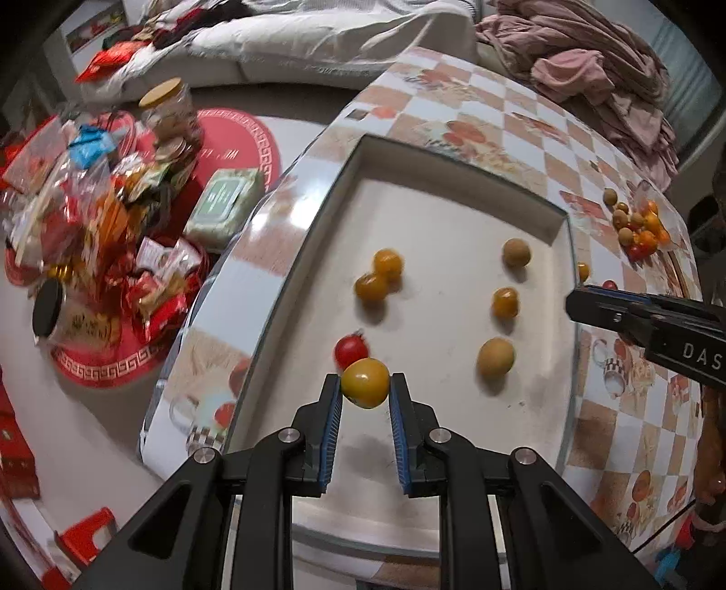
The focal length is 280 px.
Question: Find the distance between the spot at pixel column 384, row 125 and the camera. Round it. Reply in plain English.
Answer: The spot at pixel column 384, row 125 appears at a camera distance of 27cm.

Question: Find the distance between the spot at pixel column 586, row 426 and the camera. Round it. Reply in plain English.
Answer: The spot at pixel column 586, row 426 appears at a camera distance of 18cm.

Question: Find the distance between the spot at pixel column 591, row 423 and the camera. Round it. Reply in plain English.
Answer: The spot at pixel column 591, row 423 appears at a camera distance of 18cm.

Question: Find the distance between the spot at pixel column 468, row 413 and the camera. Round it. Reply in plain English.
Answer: The spot at pixel column 468, row 413 appears at a camera distance of 17cm.

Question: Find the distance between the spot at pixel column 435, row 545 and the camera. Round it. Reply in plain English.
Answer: The spot at pixel column 435, row 545 appears at a camera distance of 12cm.

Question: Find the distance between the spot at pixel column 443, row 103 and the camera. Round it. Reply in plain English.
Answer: The spot at pixel column 443, row 103 appears at a camera distance of 30cm.

